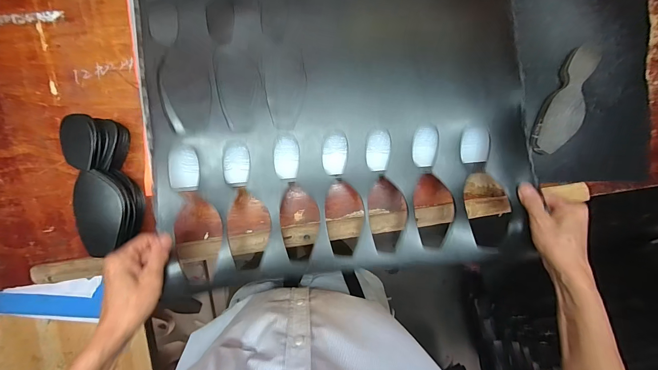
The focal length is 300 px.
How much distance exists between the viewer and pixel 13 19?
473mm

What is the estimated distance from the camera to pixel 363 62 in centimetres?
47.6

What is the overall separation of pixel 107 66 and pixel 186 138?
0.657 ft

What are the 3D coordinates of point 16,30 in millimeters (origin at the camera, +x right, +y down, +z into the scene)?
(-500, -247, 476)

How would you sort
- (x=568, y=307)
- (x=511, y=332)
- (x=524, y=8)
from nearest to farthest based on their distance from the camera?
1. (x=568, y=307)
2. (x=524, y=8)
3. (x=511, y=332)

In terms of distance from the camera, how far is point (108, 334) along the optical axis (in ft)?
1.132

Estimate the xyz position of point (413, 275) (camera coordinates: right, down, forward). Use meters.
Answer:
(0.446, 0.476, 1.570)

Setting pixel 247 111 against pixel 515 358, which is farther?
pixel 515 358

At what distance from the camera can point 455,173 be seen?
49.0 centimetres

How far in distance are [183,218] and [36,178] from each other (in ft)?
0.826

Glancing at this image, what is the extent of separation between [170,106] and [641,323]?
1.770 m

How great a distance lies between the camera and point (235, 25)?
45.5 cm

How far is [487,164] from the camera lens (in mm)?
477

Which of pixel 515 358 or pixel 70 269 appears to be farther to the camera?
pixel 515 358

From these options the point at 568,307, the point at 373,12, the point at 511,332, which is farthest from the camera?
the point at 511,332

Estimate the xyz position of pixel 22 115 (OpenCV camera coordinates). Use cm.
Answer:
(-50.4, -11.5, 48.9)

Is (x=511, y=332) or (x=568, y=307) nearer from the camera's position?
(x=568, y=307)

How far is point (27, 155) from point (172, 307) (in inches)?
36.09

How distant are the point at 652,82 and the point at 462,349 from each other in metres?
1.435

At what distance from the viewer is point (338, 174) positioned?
19.19 inches

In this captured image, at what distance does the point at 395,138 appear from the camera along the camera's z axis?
48.8 cm

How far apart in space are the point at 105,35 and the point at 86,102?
11.4cm

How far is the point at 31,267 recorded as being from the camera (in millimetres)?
503
